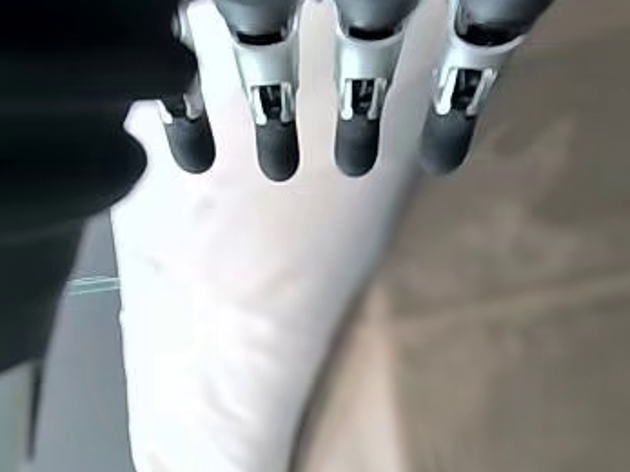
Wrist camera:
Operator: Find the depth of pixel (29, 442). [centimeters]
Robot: 8.2 cm or so.
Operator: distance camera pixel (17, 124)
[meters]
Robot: 0.058 m, roughly.
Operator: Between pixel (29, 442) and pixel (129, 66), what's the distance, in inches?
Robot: My estimate is 2.3 in.
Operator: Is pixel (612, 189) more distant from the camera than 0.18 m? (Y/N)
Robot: Y
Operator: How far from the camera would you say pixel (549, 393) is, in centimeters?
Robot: Depth: 29.4 cm.
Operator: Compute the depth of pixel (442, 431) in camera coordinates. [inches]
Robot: Estimated at 11.0 in.
